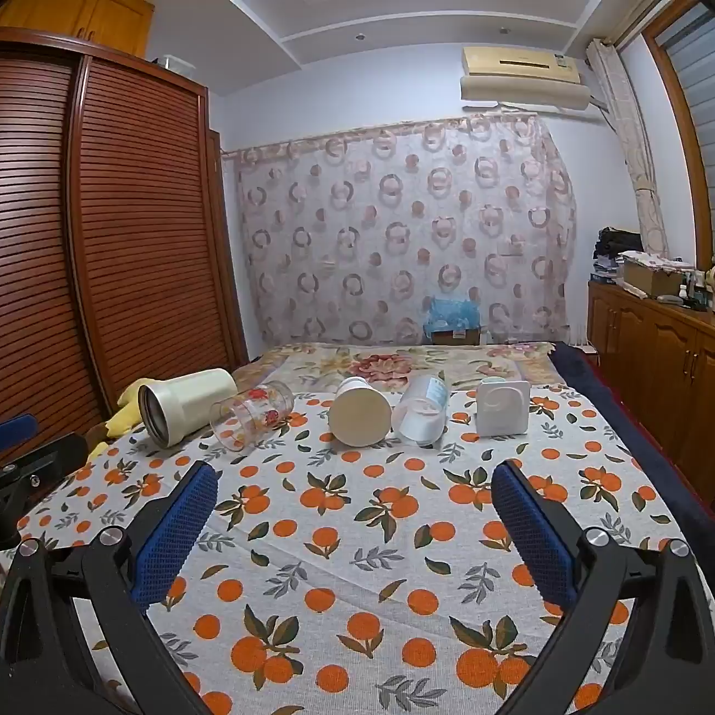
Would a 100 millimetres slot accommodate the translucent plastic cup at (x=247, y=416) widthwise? yes
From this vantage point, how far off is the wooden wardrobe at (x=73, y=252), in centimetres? approx. 67.3 centimetres
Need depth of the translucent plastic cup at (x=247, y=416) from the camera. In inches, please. approx. 14.8 inches
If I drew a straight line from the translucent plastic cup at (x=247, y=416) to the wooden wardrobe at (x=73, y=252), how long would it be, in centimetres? approx. 83.5 centimetres
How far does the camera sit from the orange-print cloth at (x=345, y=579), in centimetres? approx. 21.0 centimetres
